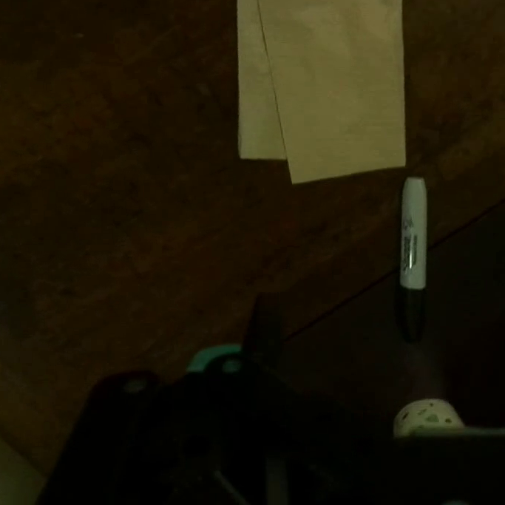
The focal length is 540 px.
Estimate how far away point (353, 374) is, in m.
0.465
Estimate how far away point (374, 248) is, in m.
0.427
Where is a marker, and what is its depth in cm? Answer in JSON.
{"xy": [413, 234], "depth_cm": 41.6}
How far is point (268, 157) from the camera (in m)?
0.397
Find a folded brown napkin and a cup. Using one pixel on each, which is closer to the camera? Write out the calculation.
Folded brown napkin: at (335, 77), depth ~ 37.9 cm
Cup: at (430, 413), depth ~ 46.4 cm
Depths: 37.9 < 46.4
Answer: folded brown napkin
